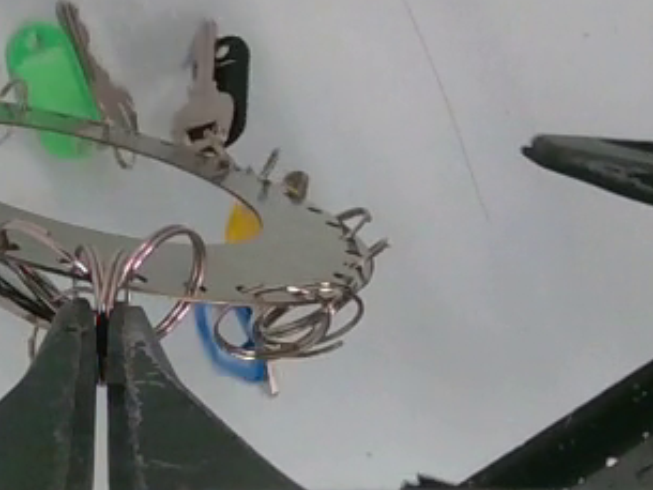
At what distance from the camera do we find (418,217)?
383 mm

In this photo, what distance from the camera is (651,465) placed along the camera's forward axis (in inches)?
17.55

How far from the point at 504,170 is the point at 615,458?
0.140 m

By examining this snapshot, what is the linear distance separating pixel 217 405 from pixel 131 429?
269 millimetres

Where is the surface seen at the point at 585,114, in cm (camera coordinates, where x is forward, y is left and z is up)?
(40.9, -10.3, 5.4)

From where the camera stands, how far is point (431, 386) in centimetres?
39.8

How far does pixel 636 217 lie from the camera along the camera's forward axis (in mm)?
431

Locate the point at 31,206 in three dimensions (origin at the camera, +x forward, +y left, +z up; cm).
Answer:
(31.2, 10.4, 1.3)

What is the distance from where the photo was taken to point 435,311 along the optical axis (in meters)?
0.393

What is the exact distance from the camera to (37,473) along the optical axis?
0.078 metres

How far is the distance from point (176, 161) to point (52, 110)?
47 mm

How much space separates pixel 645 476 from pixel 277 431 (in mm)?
175

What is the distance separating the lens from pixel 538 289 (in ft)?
1.356

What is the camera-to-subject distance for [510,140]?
0.396 m

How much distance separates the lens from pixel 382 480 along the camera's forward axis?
39.4 centimetres

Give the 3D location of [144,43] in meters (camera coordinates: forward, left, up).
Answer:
(0.322, 0.065, 0.072)

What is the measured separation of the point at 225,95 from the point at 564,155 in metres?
0.161

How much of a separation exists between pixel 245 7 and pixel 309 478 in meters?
0.186
